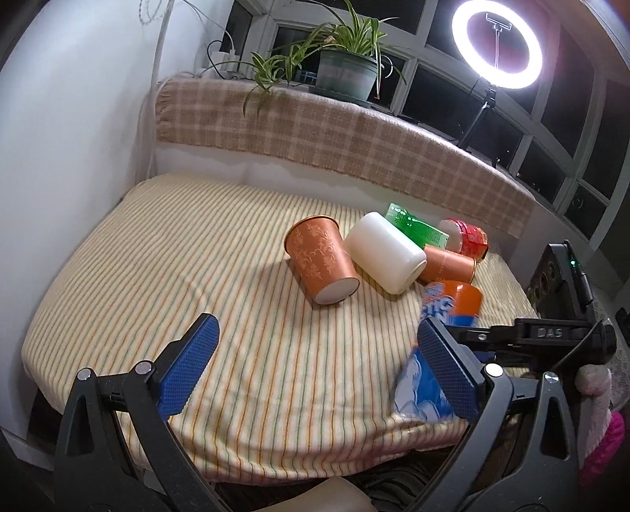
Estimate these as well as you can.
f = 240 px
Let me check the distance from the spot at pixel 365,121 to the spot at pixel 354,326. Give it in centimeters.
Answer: Approximately 34.0 cm.
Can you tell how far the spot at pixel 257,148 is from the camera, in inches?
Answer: I'd estimate 16.5 in.
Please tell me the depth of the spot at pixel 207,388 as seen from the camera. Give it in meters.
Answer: Approximately 0.160 m.
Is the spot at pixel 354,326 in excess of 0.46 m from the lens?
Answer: no
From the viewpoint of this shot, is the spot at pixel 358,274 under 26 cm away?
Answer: no
